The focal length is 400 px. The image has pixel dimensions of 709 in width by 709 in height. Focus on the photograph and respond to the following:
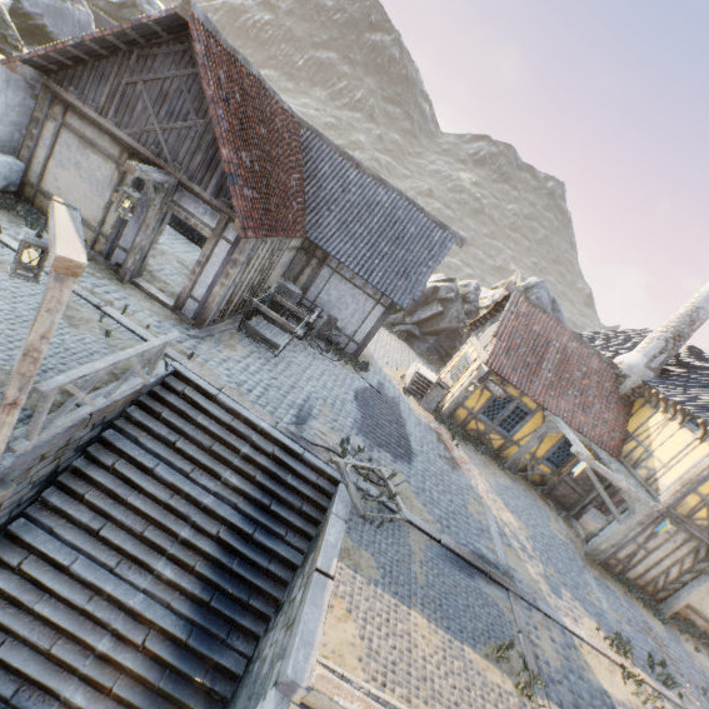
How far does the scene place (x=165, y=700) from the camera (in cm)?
626

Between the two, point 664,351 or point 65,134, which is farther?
point 664,351

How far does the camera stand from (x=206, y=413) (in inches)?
334

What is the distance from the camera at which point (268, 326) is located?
13.1 meters

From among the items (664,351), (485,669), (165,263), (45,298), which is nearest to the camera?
(45,298)

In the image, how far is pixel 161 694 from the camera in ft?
20.6

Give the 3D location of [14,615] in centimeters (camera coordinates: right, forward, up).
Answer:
(-514, 602, -395)

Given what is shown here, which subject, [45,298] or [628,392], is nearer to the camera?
[45,298]

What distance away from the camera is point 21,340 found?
6.71 m

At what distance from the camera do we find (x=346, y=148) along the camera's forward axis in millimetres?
71910

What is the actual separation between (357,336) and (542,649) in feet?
35.0

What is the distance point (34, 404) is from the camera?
5884mm

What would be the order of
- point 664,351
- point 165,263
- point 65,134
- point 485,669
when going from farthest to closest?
point 664,351 → point 165,263 → point 65,134 → point 485,669

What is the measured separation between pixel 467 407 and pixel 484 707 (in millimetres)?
10612

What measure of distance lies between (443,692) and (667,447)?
12.6m

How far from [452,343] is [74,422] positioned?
20.7 metres

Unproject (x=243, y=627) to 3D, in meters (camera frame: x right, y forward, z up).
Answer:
(-1.96, 7.02, -4.81)

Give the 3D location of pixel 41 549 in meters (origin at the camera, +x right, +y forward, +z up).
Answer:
(-5.03, 6.42, -3.14)

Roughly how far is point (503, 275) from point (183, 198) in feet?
252

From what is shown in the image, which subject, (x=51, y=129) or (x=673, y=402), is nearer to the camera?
(x=51, y=129)

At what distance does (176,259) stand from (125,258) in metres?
3.33

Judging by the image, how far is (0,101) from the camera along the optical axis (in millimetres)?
9047

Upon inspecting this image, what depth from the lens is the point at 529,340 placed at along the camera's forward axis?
1596 centimetres
